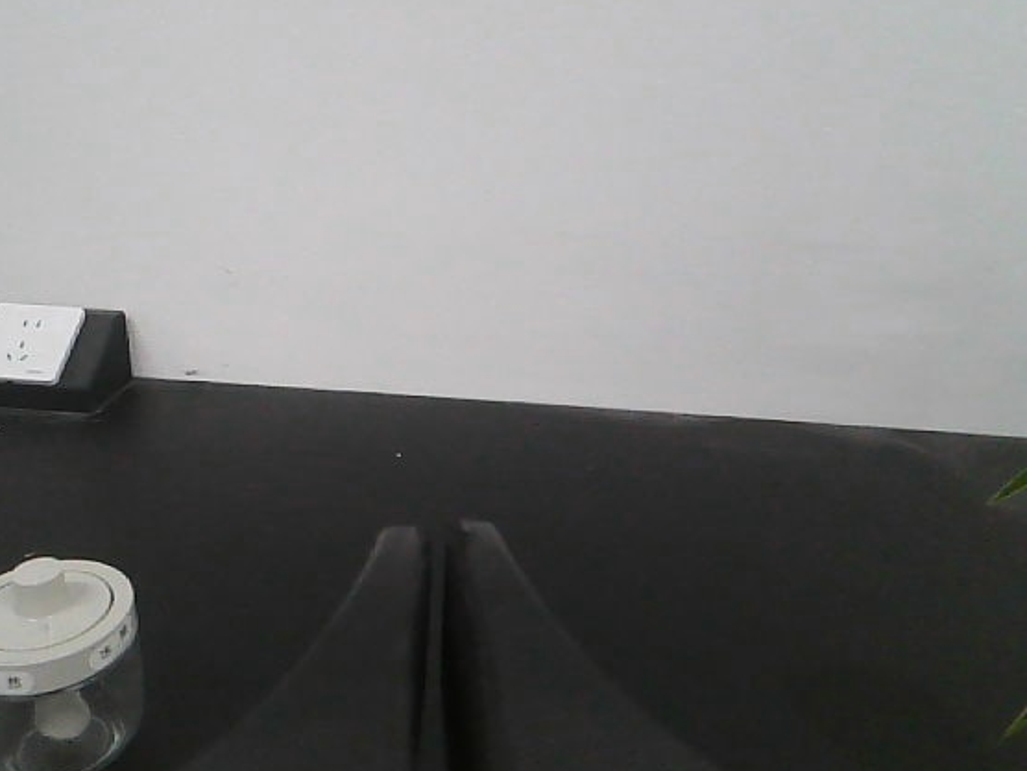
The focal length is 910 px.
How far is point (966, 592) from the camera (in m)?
0.60
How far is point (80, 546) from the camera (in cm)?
62.0
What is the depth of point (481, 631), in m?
0.09
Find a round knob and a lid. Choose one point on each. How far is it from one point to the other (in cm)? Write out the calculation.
Round knob: at (39, 583), depth ≈ 41.3 cm
Lid: at (48, 624), depth ≈ 41.3 cm
Offset across the image ≈ 1.9 cm
Depth offset = 41.3 - 41.3 = 0.0 cm
Distance = √(offset across the image² + depth offset²) = √(1.9² + 0.0²) = 1.9 cm
